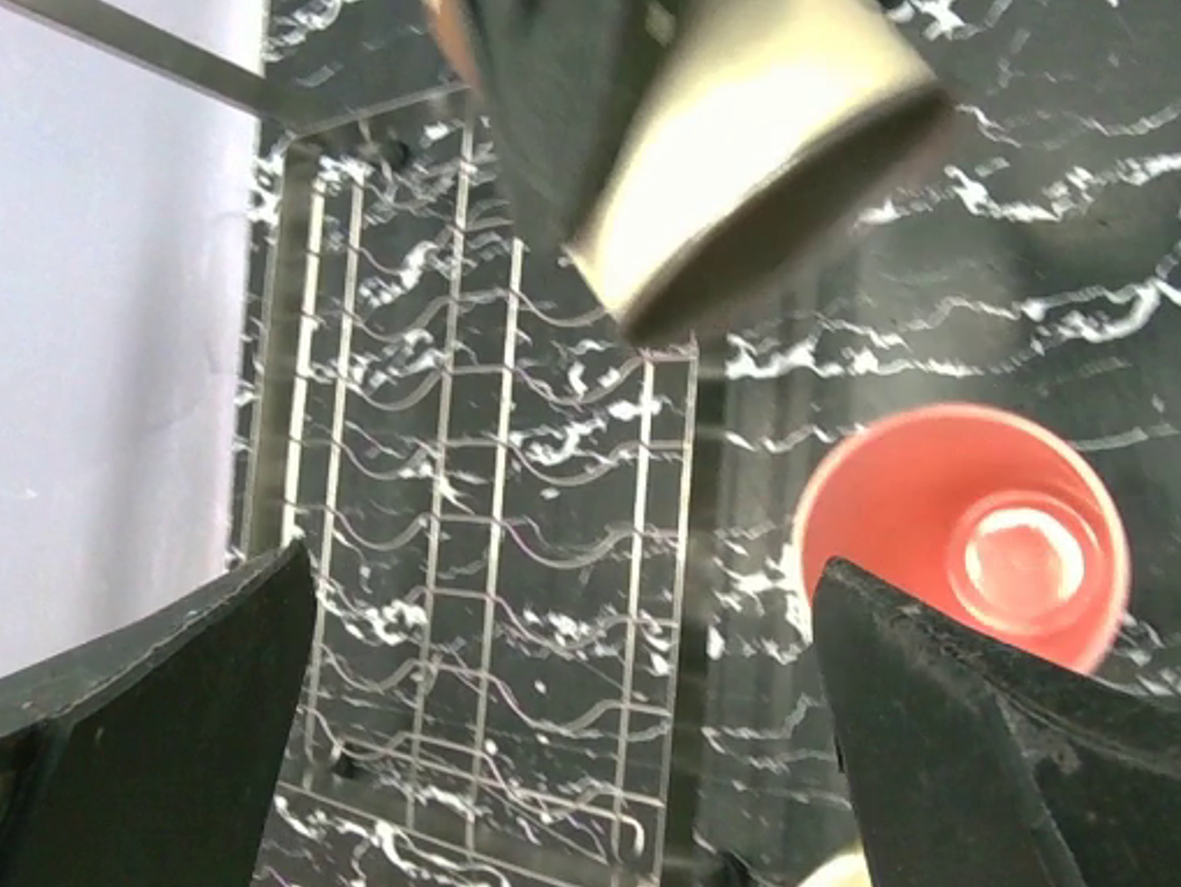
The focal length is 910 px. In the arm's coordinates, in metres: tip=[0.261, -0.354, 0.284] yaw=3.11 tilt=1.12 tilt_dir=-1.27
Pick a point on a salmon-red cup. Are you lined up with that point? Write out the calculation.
Salmon-red cup: at (959, 503)
Where the gripper would land if lowered straight down: (936, 591)
Gap right in the image ≈ 0.019 m
Gap up in the image ≈ 0.032 m
Image right, in the arm's axes = (cos(yaw), sin(yaw)) = (cos(3.11), sin(3.11)) = (-1.000, 0.032)
Image up, in the arm's axes = (-sin(yaw), cos(yaw)) = (-0.032, -1.000)
Move = gap right × image right + gap up × image up = 0.019 × (-1.000, 0.032) + 0.032 × (-0.032, -1.000) = (-0.020, -0.031) m
Goal = tip + move = (0.261, -0.354) + (-0.020, -0.031) = (0.241, -0.385) m
Length of the move = √((-0.020)² + (-0.031)²) = 0.037 m
Lined up (within 0.02 m)? 0.037 ≥ 0.02, so no
